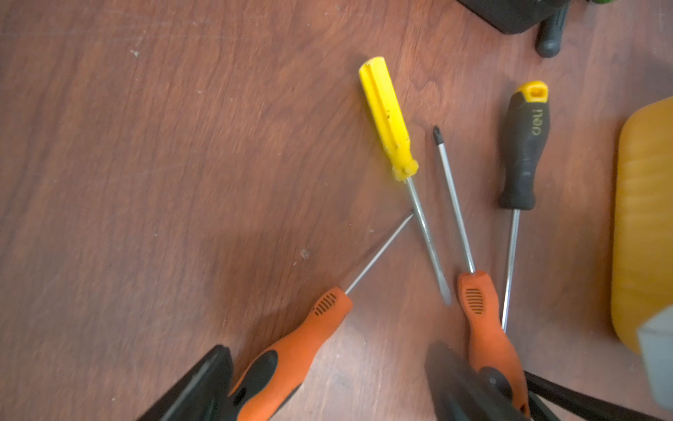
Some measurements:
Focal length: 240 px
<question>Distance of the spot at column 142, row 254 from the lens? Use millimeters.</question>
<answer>approx. 118 mm</answer>
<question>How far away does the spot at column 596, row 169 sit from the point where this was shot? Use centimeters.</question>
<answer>approx. 22.4 cm</answer>
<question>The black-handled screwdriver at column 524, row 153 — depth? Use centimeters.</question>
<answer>approx. 17.5 cm</answer>
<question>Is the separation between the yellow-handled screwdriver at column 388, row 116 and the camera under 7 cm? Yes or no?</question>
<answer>no</answer>
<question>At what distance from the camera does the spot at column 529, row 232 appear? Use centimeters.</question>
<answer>approx. 19.8 cm</answer>
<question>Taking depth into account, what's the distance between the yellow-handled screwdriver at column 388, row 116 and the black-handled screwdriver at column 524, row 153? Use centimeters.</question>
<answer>approx. 11.5 cm</answer>
